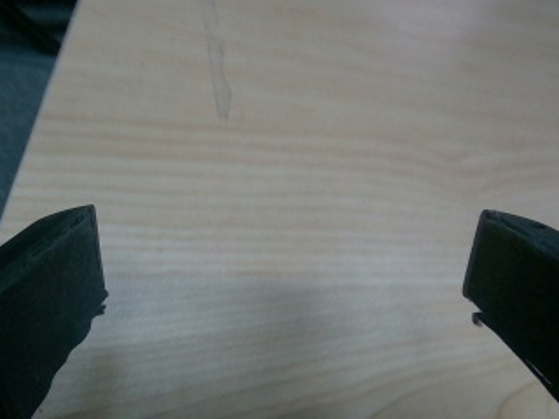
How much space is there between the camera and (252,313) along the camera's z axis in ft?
0.410

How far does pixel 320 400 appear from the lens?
11.3 centimetres

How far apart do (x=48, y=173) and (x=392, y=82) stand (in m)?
0.204

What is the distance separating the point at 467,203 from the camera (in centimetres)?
18.8

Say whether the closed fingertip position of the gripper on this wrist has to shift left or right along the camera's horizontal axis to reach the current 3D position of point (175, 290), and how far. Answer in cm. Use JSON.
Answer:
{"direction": "left", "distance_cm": 3.4}

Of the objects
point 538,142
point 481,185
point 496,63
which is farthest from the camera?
point 496,63

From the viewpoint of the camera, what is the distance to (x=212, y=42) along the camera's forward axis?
8.91 inches

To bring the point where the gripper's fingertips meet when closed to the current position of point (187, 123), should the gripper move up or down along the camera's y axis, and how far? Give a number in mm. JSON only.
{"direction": "up", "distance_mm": 48}

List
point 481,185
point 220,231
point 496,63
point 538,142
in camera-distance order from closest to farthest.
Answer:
point 220,231
point 481,185
point 538,142
point 496,63

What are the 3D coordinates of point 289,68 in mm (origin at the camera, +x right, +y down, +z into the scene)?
(5, -84, 227)

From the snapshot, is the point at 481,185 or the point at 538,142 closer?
the point at 481,185

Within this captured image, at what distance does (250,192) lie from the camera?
0.518 ft

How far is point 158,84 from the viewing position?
0.188 meters

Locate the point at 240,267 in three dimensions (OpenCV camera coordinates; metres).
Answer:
(-0.014, 0.021, 0.134)

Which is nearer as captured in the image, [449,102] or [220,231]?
[220,231]

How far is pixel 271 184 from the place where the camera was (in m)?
0.164

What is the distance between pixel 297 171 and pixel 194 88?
72mm

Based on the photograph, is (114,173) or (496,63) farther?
(496,63)

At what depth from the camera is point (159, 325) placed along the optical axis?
0.114 metres

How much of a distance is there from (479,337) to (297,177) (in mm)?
93

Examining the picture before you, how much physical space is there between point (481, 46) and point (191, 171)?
277mm

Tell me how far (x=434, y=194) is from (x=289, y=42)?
0.449 feet

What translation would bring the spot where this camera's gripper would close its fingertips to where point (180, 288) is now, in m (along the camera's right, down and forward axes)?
(-0.033, 0.019, 0.010)

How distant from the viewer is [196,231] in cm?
13.9

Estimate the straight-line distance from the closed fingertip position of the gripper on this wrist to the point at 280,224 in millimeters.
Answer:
38

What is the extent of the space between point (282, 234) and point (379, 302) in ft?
0.142

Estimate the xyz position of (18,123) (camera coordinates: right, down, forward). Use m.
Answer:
(-0.642, -0.213, 0.876)
